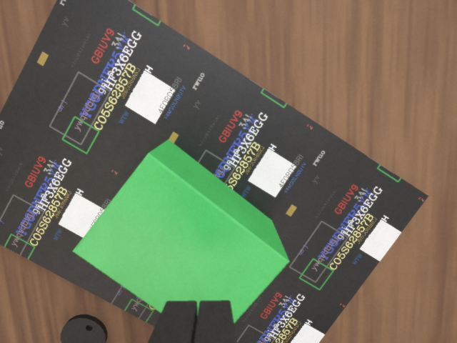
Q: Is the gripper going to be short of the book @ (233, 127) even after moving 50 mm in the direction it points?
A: Yes.
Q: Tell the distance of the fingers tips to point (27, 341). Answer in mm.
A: ~165 mm.
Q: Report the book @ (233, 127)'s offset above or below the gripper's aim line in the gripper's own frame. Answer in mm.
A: Up 49 mm.
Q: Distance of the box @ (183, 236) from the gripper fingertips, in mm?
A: ~36 mm.
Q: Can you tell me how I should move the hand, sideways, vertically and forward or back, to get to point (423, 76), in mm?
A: Right 113 mm; up 75 mm; forward 99 mm.
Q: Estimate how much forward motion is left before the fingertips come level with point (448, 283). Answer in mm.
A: ~97 mm.
